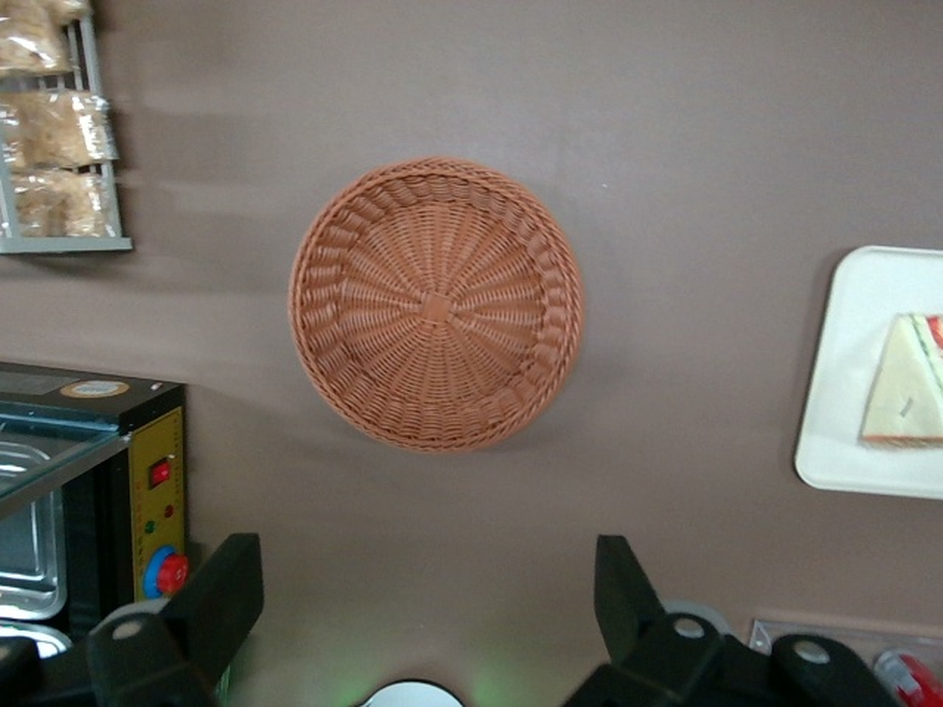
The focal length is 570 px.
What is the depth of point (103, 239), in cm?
57.4
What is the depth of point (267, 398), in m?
0.66
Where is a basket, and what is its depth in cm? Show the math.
Location: (436, 293)
Edges: (435, 158), (435, 451)
Span in the image = 451 − 158 = 293 px
Real span ≈ 29.1 cm
Distance from the camera = focal length × real span ÷ span in the image = 570 × 29.1 ÷ 293 = 56.6 cm
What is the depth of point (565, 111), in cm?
56.9
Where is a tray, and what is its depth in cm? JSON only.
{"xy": [878, 283], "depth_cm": 58.6}
